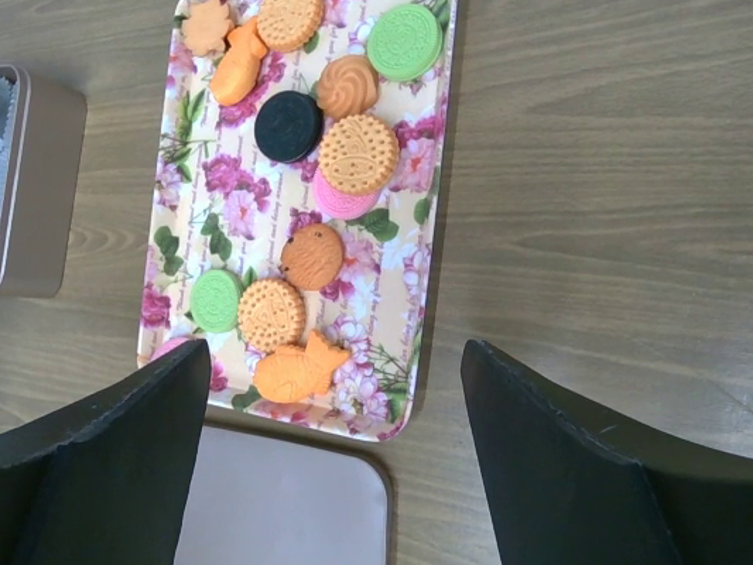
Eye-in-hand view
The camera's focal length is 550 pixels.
Question: Imagine sliding the beige waffle round at pixel 273,308 to where the pink cookie at pixel 345,206 is: how far left/right, up/down and forward/back does it go, by the camera's axes?
Answer: Right: 4.5 cm, up: 6.2 cm, back: 1.5 cm

Question: If the pink cookie at pixel 345,206 were picked up and set down at the floral tray at pixel 229,206, which way would it have moved across the image: left or right?
Answer: Left

Question: Would you say the green cookie at pixel 404,44 is wider than 7 cm?
Answer: Nope

Question: Should the floral tray at pixel 229,206 go down or up in the frame in order to reach the green cookie at pixel 404,44?
Answer: Up

Question: Left or right: which way does the green cookie at pixel 404,44 travel to reach the beige waffle round in this shot?
Answer: Left

